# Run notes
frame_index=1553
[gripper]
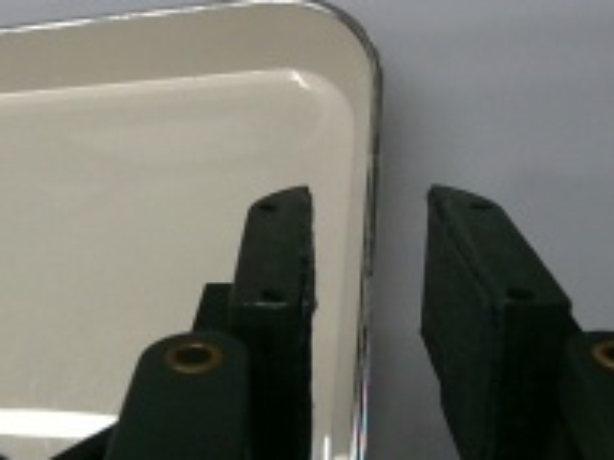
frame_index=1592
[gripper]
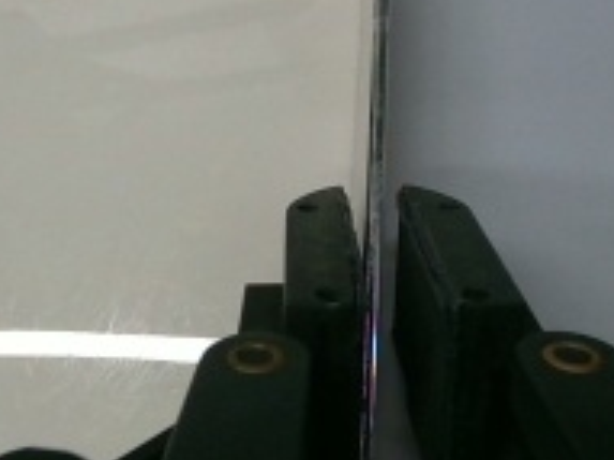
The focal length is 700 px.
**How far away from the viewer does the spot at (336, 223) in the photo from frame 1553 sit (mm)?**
150 mm.

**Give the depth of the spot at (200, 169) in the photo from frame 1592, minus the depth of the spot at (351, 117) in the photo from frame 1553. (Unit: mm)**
-28 mm.

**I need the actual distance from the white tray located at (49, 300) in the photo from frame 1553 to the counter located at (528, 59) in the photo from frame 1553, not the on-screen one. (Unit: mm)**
123 mm.

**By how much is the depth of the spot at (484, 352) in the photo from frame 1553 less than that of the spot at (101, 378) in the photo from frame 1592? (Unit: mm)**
46 mm.

